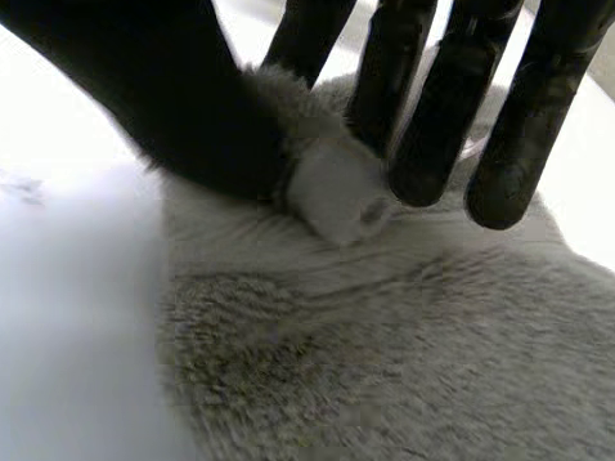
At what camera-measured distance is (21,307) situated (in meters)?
0.12

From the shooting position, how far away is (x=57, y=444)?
0.11 metres

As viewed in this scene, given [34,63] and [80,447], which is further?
[34,63]

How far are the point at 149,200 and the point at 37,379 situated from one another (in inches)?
2.42

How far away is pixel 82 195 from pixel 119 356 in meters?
0.05

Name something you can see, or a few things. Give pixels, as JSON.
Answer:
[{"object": "towel", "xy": [443, 401]}]

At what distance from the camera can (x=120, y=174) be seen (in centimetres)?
16.2

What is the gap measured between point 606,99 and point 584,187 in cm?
30.8

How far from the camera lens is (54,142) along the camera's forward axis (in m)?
0.16

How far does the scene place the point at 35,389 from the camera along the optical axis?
0.12 m

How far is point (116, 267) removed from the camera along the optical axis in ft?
0.47

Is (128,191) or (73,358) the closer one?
(73,358)

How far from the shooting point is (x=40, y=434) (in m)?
0.11

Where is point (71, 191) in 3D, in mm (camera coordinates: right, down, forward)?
(-69, -12, 151)

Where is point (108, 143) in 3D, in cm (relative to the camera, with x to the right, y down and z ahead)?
(-6.4, -2.8, 16.7)

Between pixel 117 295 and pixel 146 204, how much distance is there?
3.3 centimetres

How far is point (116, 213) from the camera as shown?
0.500 ft
